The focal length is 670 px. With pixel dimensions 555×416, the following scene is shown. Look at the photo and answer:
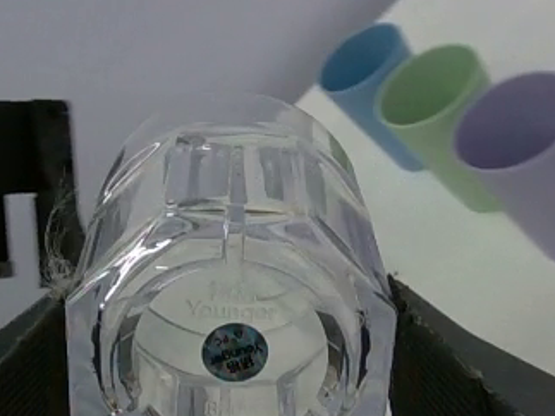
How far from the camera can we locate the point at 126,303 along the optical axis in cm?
12.4

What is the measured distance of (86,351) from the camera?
0.127 meters

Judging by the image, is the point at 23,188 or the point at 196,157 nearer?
the point at 196,157

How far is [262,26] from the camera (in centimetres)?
88.0

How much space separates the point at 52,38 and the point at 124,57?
0.089 metres

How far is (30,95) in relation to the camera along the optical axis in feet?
2.575

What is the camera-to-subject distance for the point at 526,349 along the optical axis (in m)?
0.479

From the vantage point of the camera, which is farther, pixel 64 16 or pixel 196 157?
pixel 64 16

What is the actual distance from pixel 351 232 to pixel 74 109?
2.418 feet

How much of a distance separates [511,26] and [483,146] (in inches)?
11.25

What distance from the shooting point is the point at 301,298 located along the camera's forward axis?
127 mm

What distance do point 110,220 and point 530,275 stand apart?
1.441 ft

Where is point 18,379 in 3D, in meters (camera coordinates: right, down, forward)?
(-0.039, 0.026, 0.099)

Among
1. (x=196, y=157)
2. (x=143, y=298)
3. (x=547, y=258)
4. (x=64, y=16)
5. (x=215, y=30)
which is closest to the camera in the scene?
(x=143, y=298)

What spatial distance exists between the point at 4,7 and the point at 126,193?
690mm

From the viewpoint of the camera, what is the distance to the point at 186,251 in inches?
4.79

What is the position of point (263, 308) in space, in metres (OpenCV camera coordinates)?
(-0.003, 0.019, 0.128)

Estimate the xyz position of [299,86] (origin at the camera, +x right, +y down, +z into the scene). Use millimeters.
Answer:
(30, -168, 938)

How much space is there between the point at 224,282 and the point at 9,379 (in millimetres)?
43

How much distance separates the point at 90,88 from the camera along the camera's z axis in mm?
813

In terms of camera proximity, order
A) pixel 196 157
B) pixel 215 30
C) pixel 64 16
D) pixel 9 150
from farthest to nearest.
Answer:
pixel 215 30, pixel 64 16, pixel 9 150, pixel 196 157

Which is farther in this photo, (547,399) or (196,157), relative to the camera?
(196,157)

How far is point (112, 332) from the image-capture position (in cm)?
12.6
